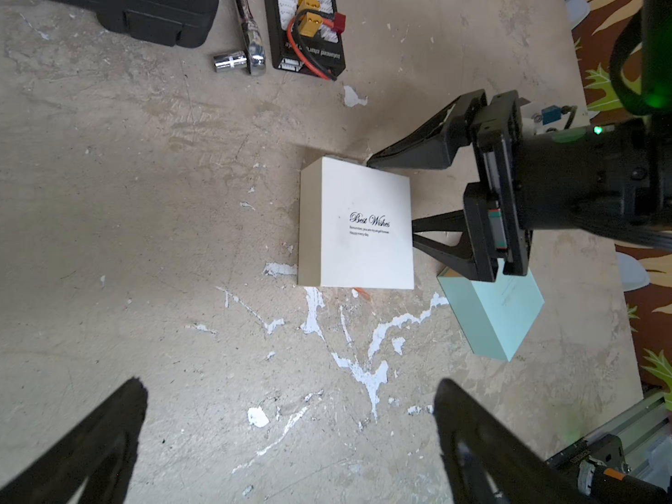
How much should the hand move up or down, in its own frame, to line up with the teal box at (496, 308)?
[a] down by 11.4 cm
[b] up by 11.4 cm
[a] down by 11.4 cm
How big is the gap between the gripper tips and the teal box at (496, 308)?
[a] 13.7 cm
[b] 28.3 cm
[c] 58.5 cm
[b] 28.3 cm
